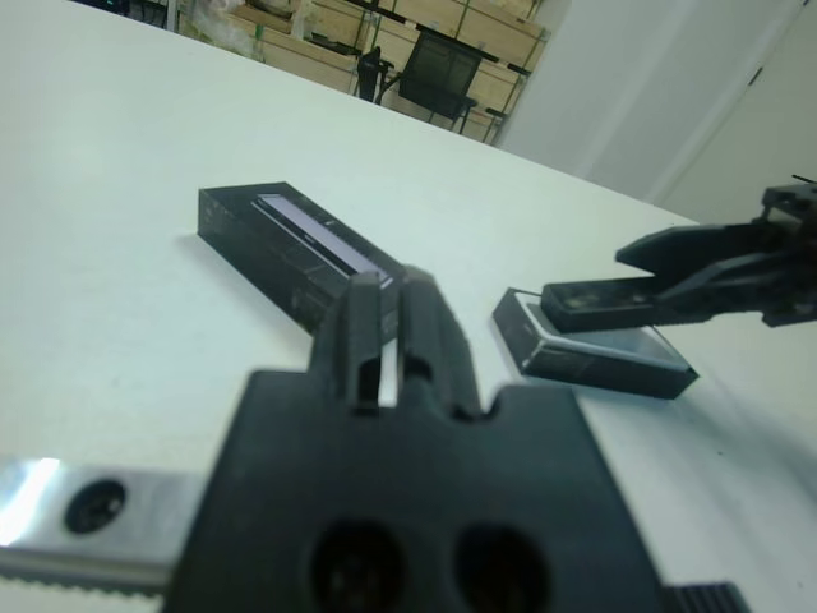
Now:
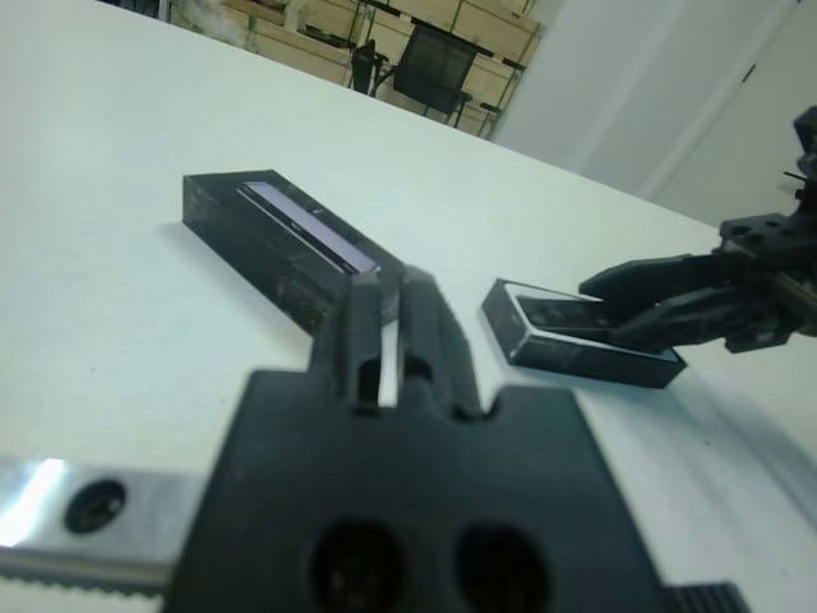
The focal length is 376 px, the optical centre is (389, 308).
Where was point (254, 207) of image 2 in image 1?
[268, 220]
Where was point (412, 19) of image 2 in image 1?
[417, 26]
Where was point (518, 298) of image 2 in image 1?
[529, 306]
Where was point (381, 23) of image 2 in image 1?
[386, 30]
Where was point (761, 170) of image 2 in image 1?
[769, 173]
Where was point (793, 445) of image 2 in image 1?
[806, 454]
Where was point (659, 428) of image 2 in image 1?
[672, 438]
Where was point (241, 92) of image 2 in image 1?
[251, 103]
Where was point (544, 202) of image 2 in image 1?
[552, 209]
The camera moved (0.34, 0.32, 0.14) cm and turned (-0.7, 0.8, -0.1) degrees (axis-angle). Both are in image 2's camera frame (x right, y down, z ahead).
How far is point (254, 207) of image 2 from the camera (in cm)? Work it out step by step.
In image 1: (268, 220)
Lens distortion: small
Corrected for the turn = (268, 220) rotated by (0.7, -0.8, 0.1) degrees = (262, 215)
Disparity in x = 262 − 254 = 8 px, too small to triangulate
Depth by eye ≈ 17.7 cm
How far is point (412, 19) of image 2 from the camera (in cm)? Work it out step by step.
In image 1: (417, 26)
Lens distortion: small
Corrected for the turn = (417, 26) rotated by (0.7, -0.8, 0.1) degrees = (412, 19)
Disparity in x = 412 − 412 = 0 px, too small to triangulate
Depth by eye ≈ 235.4 cm
